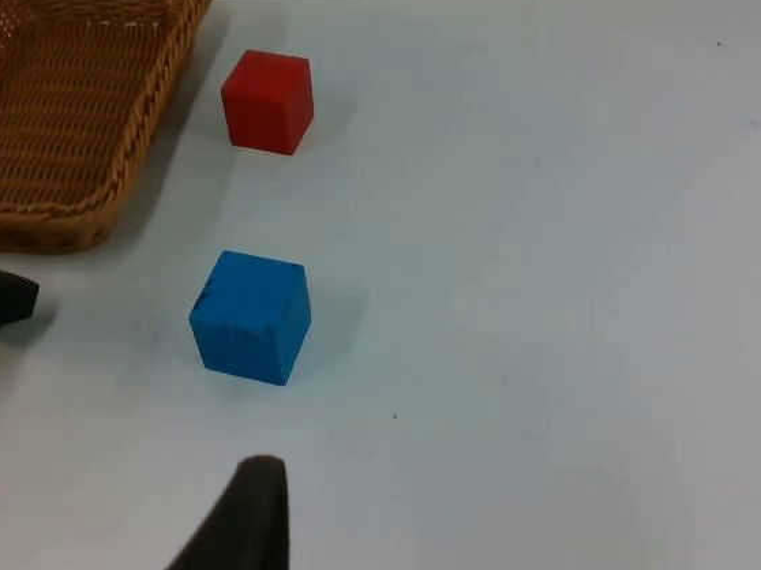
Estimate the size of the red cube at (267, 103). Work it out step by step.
True span: about 6.6 cm
Edge pixels: (259, 149), (276, 54)
Span in pixels = sqrt((276 - 259)^2 + (149 - 54)^2) = 97 px
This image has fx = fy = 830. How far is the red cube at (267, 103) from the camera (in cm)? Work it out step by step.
Distance = focal length * true span / span in pixels = 830 * 6.6 / 97 = 56.5 cm
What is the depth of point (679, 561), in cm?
38.1
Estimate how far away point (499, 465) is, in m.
0.418
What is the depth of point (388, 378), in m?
0.457
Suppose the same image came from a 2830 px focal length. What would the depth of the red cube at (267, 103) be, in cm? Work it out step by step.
Distance = focal length * true span / span in pixels = 2830 * 6.6 / 97 = 192.6 cm
